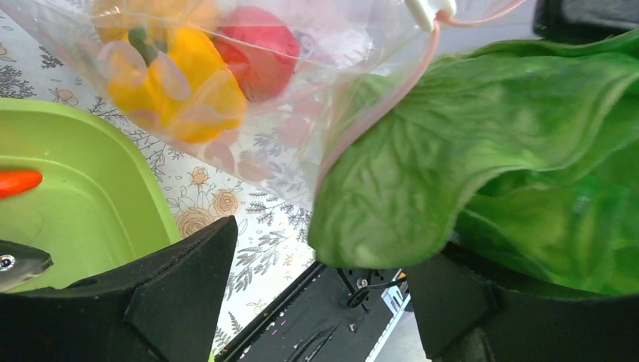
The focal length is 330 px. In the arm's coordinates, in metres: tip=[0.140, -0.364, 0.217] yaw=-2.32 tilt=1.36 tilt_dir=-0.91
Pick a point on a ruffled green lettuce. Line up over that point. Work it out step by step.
Ruffled green lettuce: at (482, 151)
Where the gripper would land: (316, 225)
Gap right in the image ≈ -0.011 m (as if seen from straight overhead; perspective puts the point's pixel right of the landing spot)
Gap up in the image ≈ -0.003 m
Image right, in the arm's axes = (cos(yaw), sin(yaw)) = (cos(-2.32), sin(-2.32)) = (-0.681, -0.732)
Image up, in the arm's axes = (-sin(yaw), cos(yaw)) = (0.732, -0.681)
Move = gap right × image right + gap up × image up = -0.011 × (-0.681, -0.732) + (-0.003) × (0.732, -0.681) = (0.005, 0.010) m
Target = tip + move = (0.140, -0.364) + (0.005, 0.010) = (0.145, -0.354) m
Distance to move = √(0.005² + 0.010²) = 0.011 m
Lined up to begin with (within 0.02 m)? 0.011 < 0.02, so yes
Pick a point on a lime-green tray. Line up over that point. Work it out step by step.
Lime-green tray: at (90, 204)
Where the gripper would land: (316, 225)
Gap right in the image ≈ -0.084 m
Gap up in the image ≈ 0.051 m
Image right, in the arm's axes = (cos(yaw), sin(yaw)) = (cos(-2.32), sin(-2.32)) = (-0.681, -0.732)
Image up, in the arm's axes = (-sin(yaw), cos(yaw)) = (0.732, -0.681)
Move = gap right × image right + gap up × image up = -0.084 × (-0.681, -0.732) + 0.051 × (0.732, -0.681) = (0.095, 0.027) m
Target = tip + move = (0.140, -0.364) + (0.095, 0.027) = (0.235, -0.337) m
Distance to move = √(0.095² + 0.027²) = 0.099 m
Lined up to begin with (within 0.02 m)? 0.099 ≥ 0.02, so no
